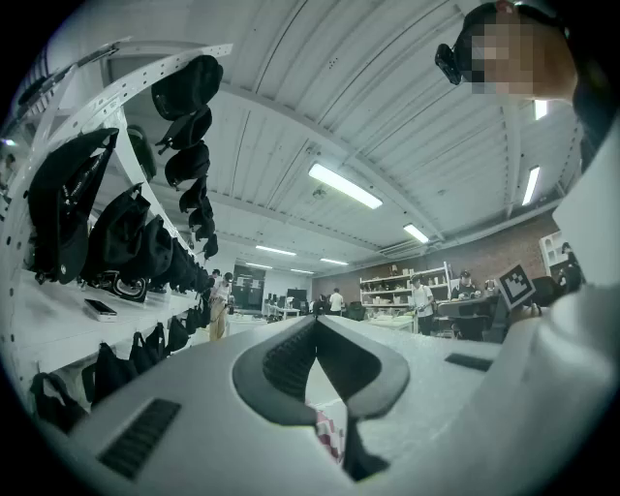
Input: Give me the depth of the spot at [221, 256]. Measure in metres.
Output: 4.448m.
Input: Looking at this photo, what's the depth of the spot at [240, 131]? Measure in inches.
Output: It's 53.7in away.
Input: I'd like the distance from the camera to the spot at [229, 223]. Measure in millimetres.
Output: About 3502mm.
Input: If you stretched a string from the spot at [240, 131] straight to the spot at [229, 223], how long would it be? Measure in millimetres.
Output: About 2635mm.
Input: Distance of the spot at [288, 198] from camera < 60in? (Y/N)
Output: N
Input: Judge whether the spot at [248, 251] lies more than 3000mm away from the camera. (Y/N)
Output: Y
